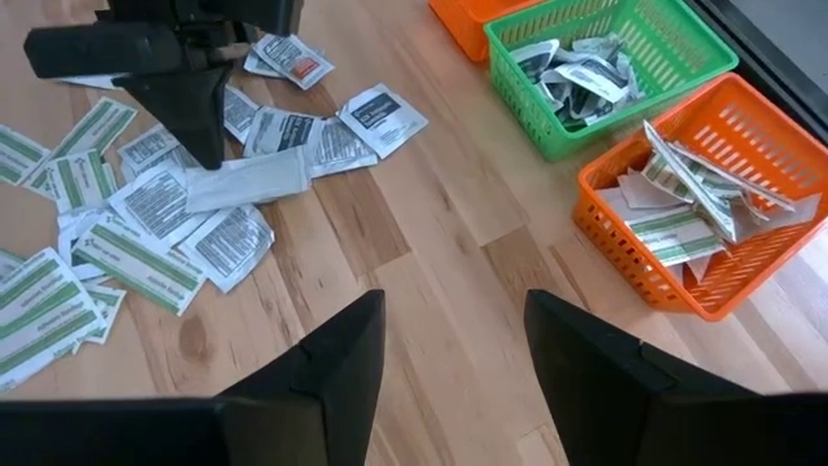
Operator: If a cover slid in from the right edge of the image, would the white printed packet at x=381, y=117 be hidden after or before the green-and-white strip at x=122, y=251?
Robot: Before.
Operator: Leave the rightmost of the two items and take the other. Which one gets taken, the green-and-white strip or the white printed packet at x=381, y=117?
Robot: The green-and-white strip.
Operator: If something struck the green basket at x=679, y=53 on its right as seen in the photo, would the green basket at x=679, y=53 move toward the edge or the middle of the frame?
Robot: The middle.
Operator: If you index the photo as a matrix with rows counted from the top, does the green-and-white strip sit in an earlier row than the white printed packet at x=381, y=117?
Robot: No.
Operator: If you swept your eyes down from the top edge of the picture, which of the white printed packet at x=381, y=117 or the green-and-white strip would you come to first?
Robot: The white printed packet.
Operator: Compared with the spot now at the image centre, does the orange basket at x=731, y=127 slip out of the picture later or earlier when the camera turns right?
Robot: Later.
